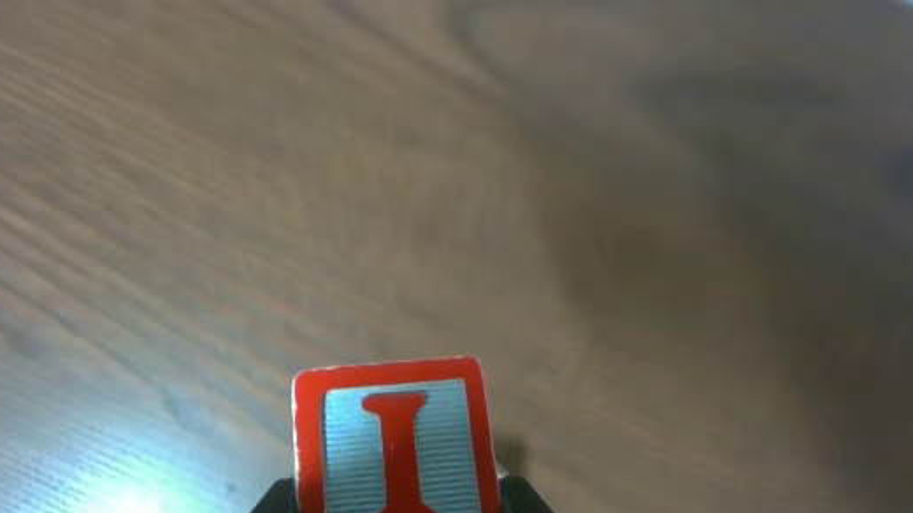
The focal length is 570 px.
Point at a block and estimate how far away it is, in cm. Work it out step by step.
Pixel: (394, 454)
Opposite edges: (295, 472), (492, 454)
Span in pixels = √((492 − 295)² + (472 − 454)²) = 198 px
Real span ≈ 3.0 cm
Distance from the camera = focal length × real span ÷ span in pixels = 570 × 3.0 ÷ 198 = 8.6 cm
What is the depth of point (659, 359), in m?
0.27
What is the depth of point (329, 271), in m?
0.28
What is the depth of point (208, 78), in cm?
28.3
